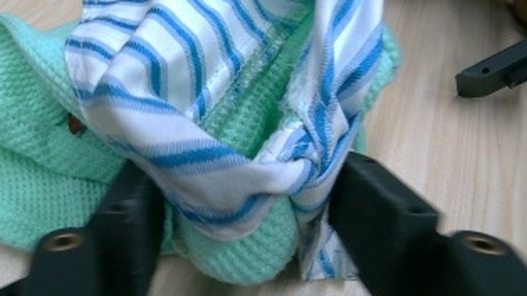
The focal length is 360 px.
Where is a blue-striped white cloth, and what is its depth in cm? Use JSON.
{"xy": [188, 12], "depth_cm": 8.3}
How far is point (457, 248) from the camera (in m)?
0.06
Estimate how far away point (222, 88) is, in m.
0.09
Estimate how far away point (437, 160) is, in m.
0.17
